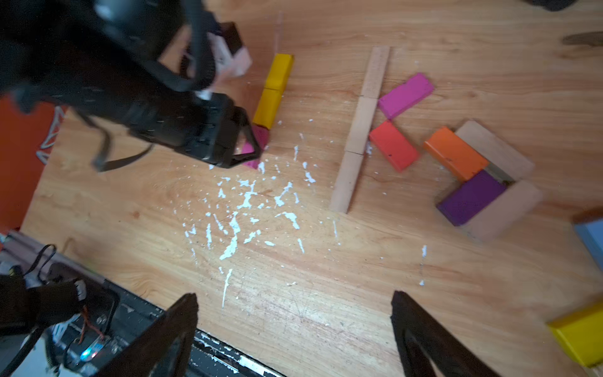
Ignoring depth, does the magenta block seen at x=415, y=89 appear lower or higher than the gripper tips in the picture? Higher.
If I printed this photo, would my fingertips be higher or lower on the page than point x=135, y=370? Higher.
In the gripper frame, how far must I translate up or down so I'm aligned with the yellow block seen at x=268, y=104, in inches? Up by 1.7 inches.
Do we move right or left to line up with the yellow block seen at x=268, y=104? Left.
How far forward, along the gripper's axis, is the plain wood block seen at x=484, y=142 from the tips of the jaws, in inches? Approx. 6.9 inches.
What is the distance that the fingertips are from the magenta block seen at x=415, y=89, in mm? Approx. 289 millimetres.
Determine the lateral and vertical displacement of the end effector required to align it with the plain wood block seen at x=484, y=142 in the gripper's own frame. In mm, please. Right by 214 millimetres; up by 21 millimetres.
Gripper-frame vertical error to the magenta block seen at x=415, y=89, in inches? Up by 2.7 inches.
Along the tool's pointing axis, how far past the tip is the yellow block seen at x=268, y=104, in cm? Approx. 29.3 centimetres.
